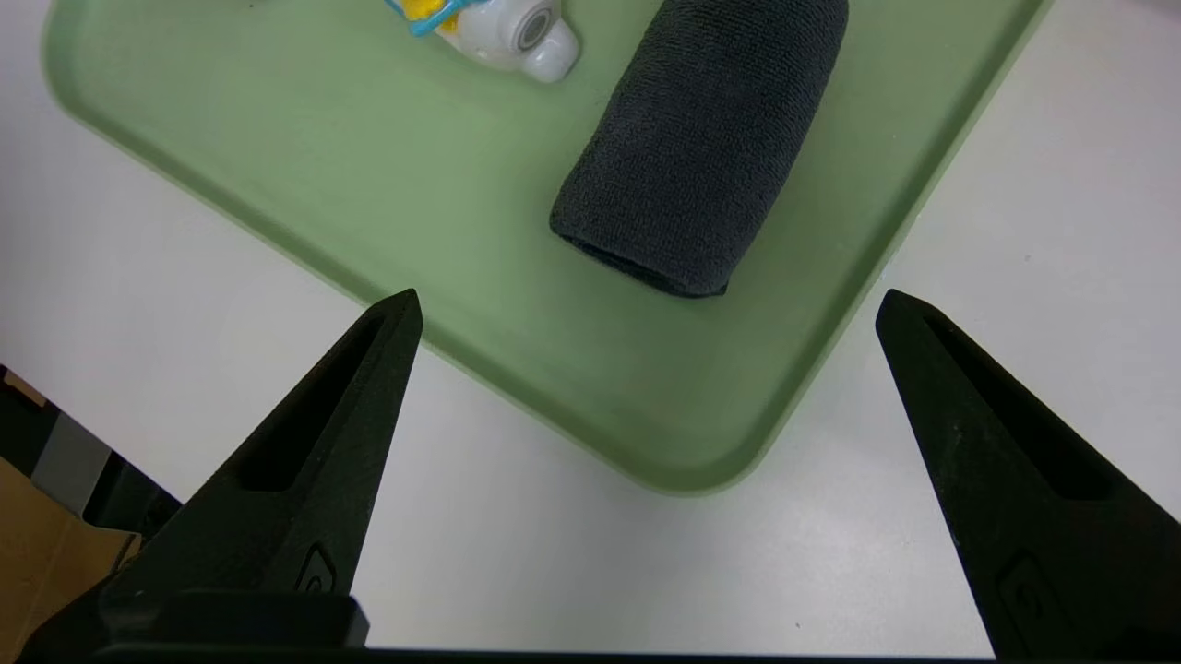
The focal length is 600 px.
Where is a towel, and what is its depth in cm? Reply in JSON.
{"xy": [700, 138], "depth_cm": 17.9}
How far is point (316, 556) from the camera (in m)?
0.07
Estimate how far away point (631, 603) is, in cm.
24.5
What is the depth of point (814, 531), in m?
0.23
